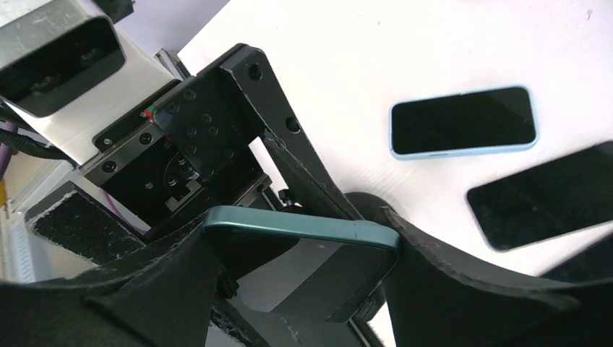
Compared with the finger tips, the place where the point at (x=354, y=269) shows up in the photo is lower.
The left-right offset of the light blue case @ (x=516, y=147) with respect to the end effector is 22.4 centimeters to the right.
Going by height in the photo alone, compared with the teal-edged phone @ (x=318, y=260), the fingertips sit higher.
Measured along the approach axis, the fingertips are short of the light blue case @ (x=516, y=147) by 15.2 centimeters.
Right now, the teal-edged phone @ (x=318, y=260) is 3.6 centimeters from the gripper tips.
